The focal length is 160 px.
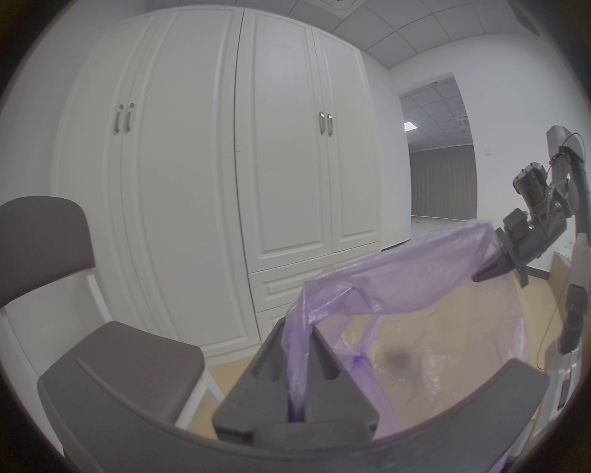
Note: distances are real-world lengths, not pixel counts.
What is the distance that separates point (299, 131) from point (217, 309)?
0.776m

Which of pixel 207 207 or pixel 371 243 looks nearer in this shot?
pixel 207 207

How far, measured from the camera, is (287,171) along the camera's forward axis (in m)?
0.587

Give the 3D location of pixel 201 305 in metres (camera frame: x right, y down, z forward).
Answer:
(-0.352, 0.257, 0.515)

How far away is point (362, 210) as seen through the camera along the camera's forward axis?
806 millimetres

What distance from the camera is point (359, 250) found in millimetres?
836

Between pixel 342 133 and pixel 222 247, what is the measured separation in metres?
0.742

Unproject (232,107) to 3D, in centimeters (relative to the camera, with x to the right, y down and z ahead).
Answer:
(-22.6, -46.2, 45.0)

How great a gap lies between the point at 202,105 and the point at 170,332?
849 millimetres

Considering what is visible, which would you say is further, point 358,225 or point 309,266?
point 358,225

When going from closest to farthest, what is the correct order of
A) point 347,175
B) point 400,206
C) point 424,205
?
point 347,175
point 400,206
point 424,205

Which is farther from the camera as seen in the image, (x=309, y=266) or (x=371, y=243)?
(x=371, y=243)

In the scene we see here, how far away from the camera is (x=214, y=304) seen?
1.764 ft

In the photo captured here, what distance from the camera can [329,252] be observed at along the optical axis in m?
0.742

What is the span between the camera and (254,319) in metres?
0.622

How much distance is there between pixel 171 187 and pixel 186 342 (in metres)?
0.599

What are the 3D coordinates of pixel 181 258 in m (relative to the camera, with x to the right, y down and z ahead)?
(-0.382, 0.071, 0.465)

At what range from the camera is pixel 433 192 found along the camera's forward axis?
4927 mm

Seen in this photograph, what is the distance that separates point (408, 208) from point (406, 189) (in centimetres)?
28.4

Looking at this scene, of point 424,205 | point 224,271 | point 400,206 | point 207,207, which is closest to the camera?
point 207,207

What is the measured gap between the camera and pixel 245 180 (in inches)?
20.62

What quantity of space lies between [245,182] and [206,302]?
463mm

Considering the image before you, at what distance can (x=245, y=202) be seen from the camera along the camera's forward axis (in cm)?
53.8
